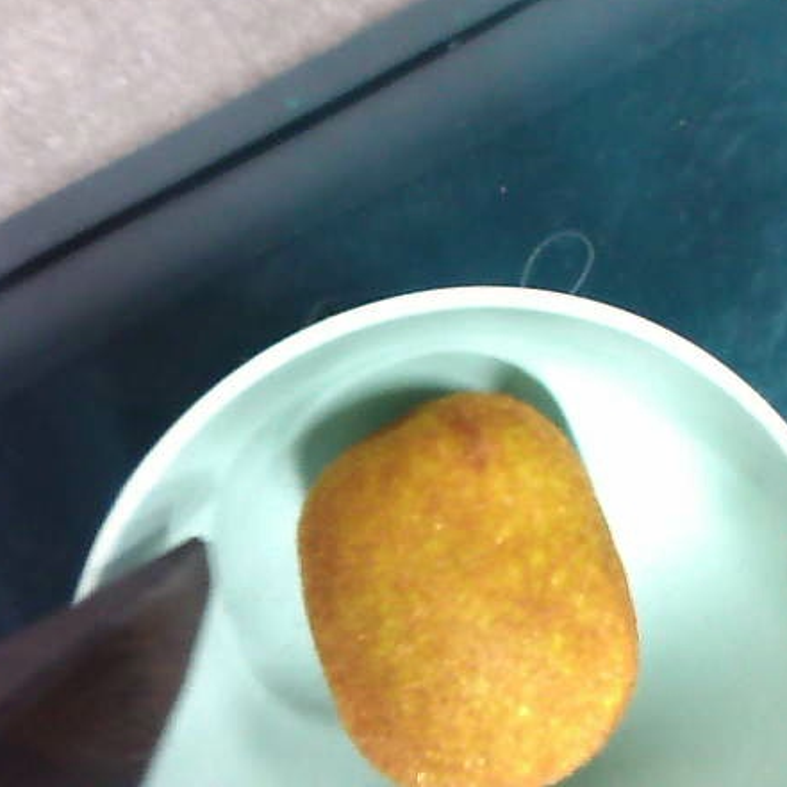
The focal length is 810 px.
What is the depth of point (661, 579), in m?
0.169
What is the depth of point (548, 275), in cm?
18.3
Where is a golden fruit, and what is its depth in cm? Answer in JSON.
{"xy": [468, 586], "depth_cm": 13.2}
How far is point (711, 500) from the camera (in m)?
0.159
